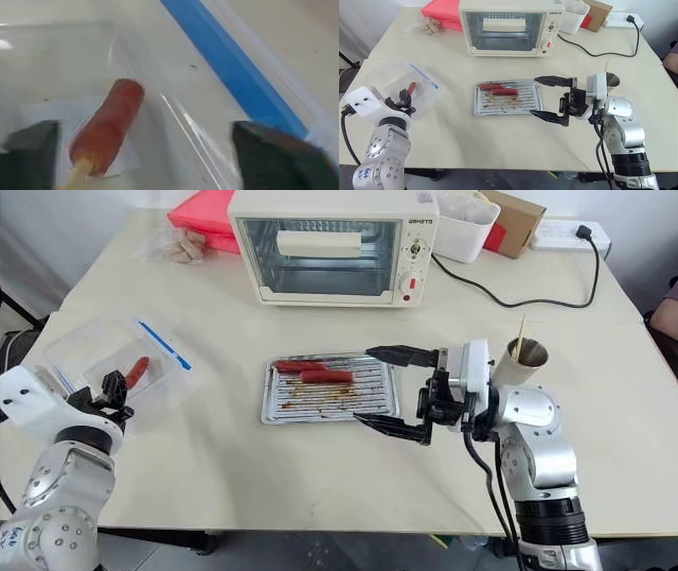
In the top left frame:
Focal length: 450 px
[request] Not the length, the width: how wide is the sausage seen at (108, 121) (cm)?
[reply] roughly 2 centimeters
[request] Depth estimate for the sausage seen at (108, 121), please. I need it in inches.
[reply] roughly 8 inches
